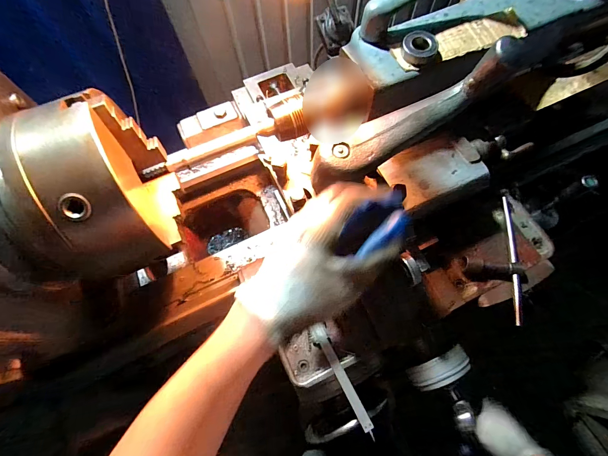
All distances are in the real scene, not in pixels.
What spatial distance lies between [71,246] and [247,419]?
1148 millimetres

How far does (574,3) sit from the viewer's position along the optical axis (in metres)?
0.495

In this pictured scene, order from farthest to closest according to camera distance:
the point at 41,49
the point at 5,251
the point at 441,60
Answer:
the point at 41,49 → the point at 441,60 → the point at 5,251

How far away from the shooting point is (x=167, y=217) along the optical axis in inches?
16.48

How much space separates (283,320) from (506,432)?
19.28 inches

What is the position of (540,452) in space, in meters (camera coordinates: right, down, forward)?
(0.343, 0.325, 0.438)

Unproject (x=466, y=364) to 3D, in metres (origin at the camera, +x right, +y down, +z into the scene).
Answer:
(0.240, 0.202, 0.447)

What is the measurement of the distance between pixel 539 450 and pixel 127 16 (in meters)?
1.362

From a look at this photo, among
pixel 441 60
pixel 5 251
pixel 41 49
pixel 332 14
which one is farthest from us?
pixel 41 49

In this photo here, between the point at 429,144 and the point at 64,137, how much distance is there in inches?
19.84

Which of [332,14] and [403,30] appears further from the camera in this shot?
[332,14]

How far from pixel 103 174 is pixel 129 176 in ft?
0.254

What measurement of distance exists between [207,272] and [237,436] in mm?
941

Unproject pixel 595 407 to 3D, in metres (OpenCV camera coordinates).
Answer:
(1.139, 0.701, 1.182)

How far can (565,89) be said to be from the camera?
92.4 cm

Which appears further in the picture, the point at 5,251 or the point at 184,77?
the point at 184,77

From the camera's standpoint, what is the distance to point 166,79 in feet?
3.513

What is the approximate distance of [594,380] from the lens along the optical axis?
1.232 meters

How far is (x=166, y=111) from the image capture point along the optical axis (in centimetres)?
113.4

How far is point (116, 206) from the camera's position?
0.339 metres

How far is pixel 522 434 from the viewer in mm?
468

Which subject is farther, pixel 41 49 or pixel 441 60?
pixel 41 49

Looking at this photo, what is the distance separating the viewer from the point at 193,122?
66.0 centimetres
